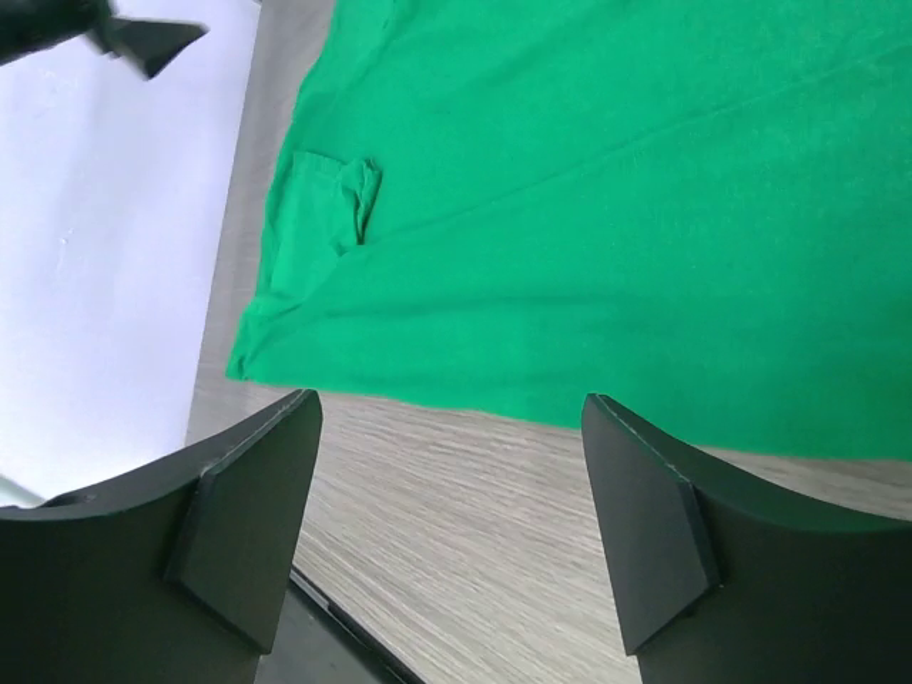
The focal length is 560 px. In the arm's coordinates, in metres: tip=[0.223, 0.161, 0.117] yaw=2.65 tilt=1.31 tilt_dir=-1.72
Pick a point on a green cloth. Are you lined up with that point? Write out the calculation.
Green cloth: pixel (641, 203)
Spot straight below the gripper: (663, 435)
Gap right in the picture ≈ 0.002 m
Gap up in the picture ≈ 0.096 m
Picture right, in the arm's axes = (cos(yaw), sin(yaw)) = (cos(2.65), sin(2.65)) = (-0.882, 0.472)
Picture up, in the arm's axes = (-sin(yaw), cos(yaw)) = (-0.472, -0.882)
Move = gap right × picture right + gap up × picture up = 0.002 × (-0.882, 0.472) + 0.096 × (-0.472, -0.882) = (-0.047, -0.084) m
New position = tip + move = (0.223, 0.161) + (-0.047, -0.084) = (0.176, 0.077) m
Length of the move = √((-0.047)² + (-0.084)²) = 0.096 m
Lined up (within 0.02 m)? 0.096 ≥ 0.02, so no
